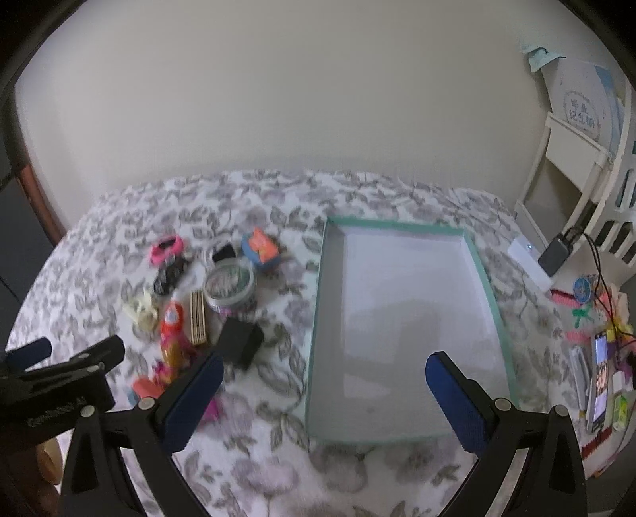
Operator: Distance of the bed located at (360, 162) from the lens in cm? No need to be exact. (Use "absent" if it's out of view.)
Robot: absent
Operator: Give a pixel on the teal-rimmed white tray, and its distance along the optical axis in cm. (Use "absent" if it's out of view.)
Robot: (485, 288), 28 centimeters
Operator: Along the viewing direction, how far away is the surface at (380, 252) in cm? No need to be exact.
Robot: 35 centimeters
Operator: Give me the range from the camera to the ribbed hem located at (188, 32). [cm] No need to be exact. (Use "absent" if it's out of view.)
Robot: absent
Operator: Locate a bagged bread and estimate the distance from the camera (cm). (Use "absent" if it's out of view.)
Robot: absent
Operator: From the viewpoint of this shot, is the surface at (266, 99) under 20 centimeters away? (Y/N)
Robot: N
